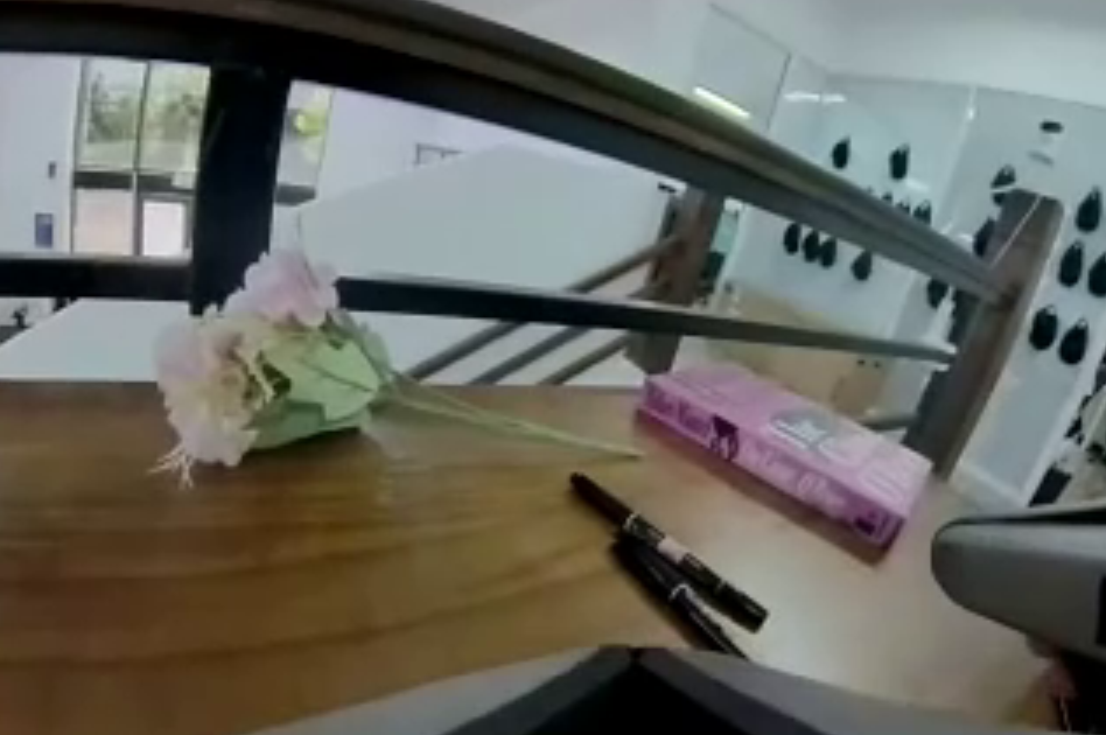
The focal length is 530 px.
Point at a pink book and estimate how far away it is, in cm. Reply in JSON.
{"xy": [824, 460], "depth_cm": 39.9}
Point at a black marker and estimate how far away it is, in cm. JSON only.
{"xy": [593, 491], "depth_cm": 31.8}
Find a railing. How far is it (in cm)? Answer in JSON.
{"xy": [264, 26], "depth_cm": 27.6}
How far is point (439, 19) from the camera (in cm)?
33.7
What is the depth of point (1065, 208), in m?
1.16
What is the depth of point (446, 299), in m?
0.47
